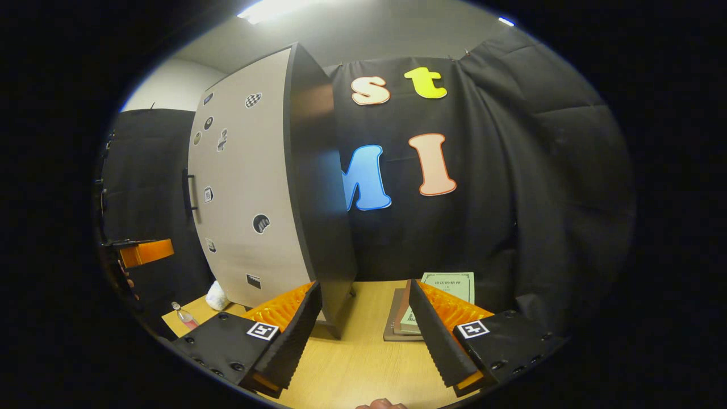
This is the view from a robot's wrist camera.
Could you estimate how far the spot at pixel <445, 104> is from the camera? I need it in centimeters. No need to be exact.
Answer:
Around 67 cm
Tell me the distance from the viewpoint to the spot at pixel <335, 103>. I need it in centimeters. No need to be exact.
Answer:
Around 73 cm
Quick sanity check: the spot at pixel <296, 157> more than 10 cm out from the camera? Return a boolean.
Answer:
True
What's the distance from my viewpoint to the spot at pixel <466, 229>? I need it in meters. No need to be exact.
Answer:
Around 0.70 m
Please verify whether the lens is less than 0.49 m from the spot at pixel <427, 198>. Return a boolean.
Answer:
False
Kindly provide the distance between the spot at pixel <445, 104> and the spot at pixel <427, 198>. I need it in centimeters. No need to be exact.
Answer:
Around 55 cm
